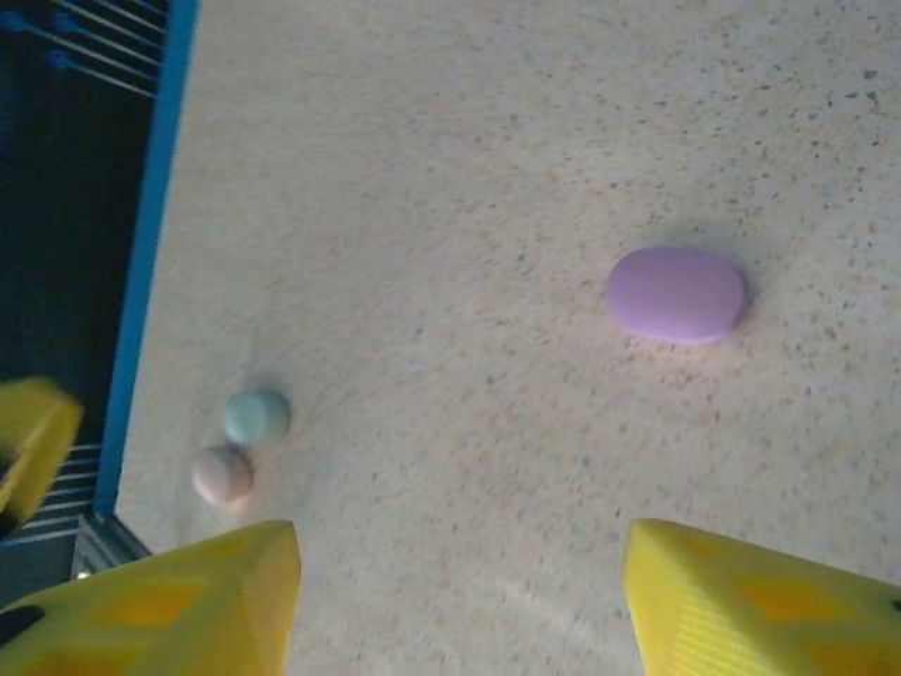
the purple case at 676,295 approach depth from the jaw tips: 15.5cm
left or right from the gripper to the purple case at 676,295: Right
